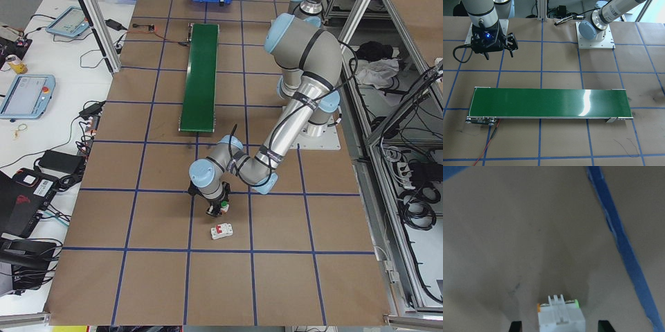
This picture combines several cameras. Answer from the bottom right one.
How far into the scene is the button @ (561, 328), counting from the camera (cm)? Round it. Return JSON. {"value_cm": 14}
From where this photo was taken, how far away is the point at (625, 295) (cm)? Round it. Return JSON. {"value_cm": 18}
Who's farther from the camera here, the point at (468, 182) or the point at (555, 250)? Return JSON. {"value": "point at (555, 250)"}
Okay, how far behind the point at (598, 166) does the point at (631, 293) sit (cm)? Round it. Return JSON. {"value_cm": 4}
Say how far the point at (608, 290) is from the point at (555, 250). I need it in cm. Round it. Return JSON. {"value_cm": 6}
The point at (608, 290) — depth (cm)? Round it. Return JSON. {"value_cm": 17}
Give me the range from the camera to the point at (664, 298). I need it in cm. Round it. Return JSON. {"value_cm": 18}
